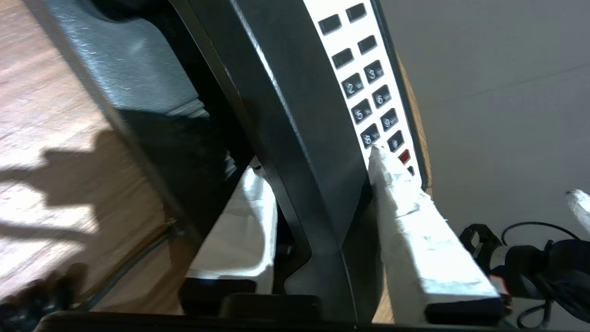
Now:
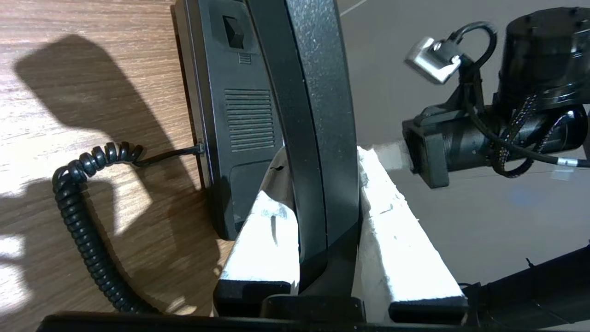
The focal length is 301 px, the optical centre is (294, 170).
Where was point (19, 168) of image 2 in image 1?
out of view
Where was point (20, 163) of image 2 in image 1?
out of view
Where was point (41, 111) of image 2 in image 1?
out of view
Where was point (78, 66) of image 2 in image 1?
out of view
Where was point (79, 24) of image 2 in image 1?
out of view
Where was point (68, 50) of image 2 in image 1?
out of view
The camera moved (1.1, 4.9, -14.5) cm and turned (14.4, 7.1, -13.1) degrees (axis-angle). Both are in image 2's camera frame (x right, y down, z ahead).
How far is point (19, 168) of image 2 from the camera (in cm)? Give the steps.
In image 1: out of view, so can't triangulate
Depth by eye ≈ 20.1 cm
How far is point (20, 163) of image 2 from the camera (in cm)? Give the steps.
In image 1: out of view, so can't triangulate
Depth by eye ≈ 20.1 cm
